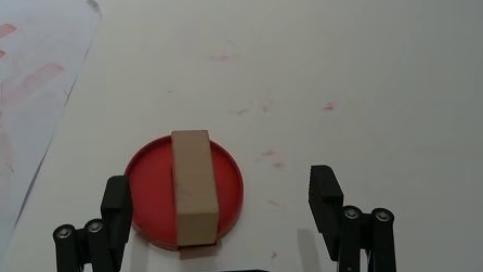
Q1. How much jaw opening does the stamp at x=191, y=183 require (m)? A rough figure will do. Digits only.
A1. 0.02

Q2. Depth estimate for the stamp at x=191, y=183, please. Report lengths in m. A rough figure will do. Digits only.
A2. 0.20

